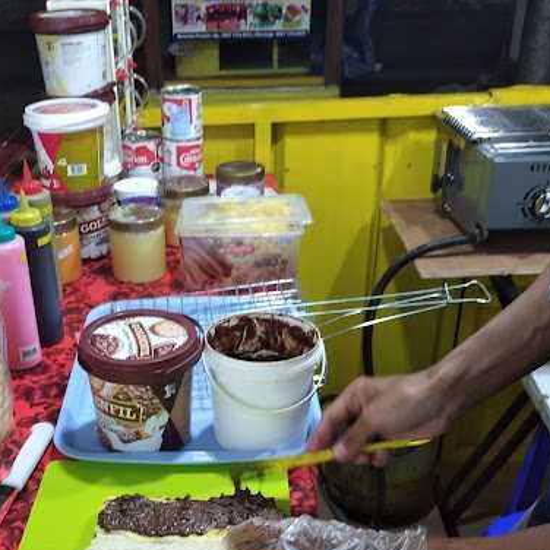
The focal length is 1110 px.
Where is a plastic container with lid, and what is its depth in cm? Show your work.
Location: (141, 378)
Edge pixels: (138, 310), (145, 451)
Apparent size = √((145 − 138)² + (451 − 310)²) = 141 px
Actual size ≈ 13.9 cm
Depth = focal length × actual size ÷ apparent size = 1110 × 13.9 ÷ 141 = 109.4 cm
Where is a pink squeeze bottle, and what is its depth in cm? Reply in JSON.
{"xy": [10, 290], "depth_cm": 121.9}
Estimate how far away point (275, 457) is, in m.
1.108
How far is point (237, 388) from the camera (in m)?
1.078
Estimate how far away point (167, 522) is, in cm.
101.5
